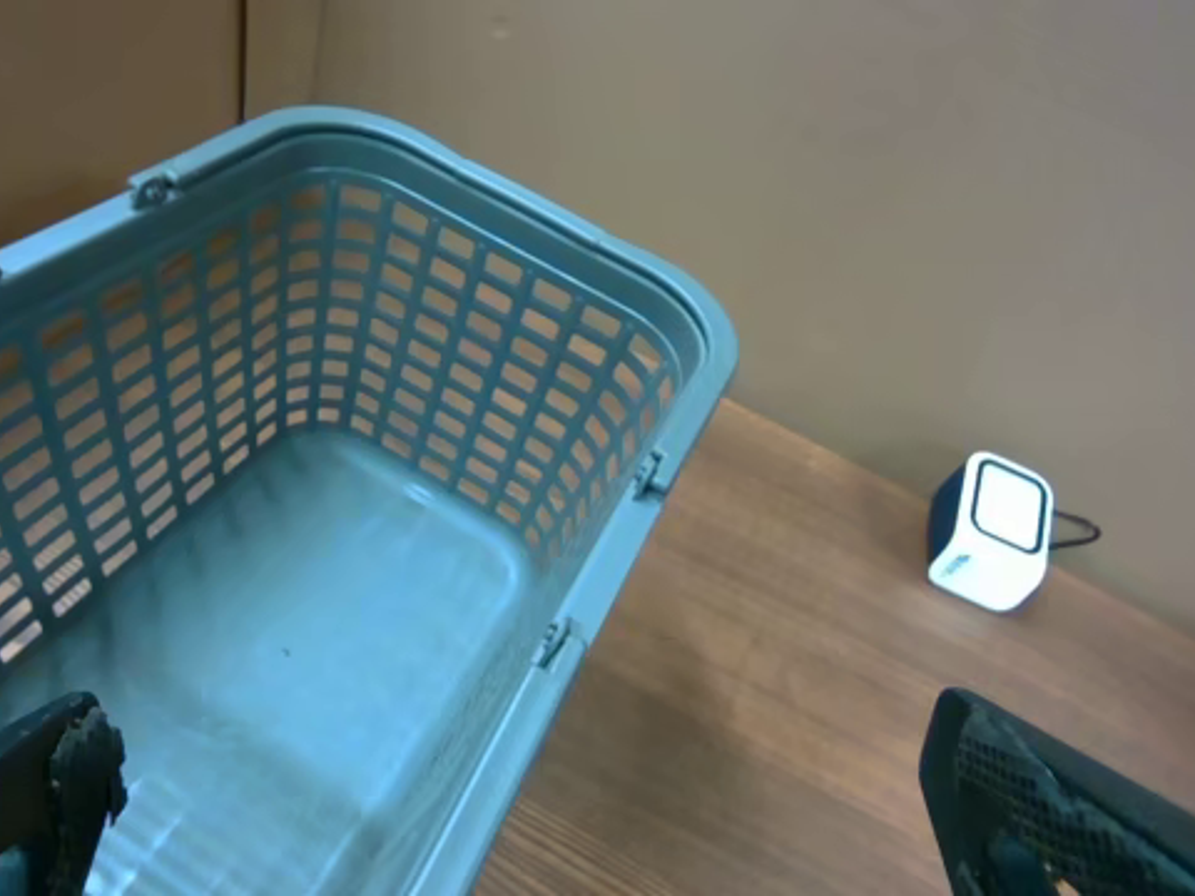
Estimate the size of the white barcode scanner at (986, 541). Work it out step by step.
Physical size ≈ 13.9 cm
Edge pixels: (963, 595), (1020, 465)
Size in pixels = sqrt((1020 - 963)^2 + (595 - 465)^2) = 142 px
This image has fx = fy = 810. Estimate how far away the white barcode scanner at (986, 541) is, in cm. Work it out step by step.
Distance = focal length * physical size / size in pixels = 810 * 13.9 / 142 = 79.3 cm
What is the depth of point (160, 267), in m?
0.418
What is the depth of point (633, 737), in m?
0.578
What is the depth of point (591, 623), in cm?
30.3
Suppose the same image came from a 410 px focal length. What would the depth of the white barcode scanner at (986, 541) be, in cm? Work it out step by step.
Distance = focal length * physical size / size in pixels = 410 * 13.9 / 142 = 40.1 cm
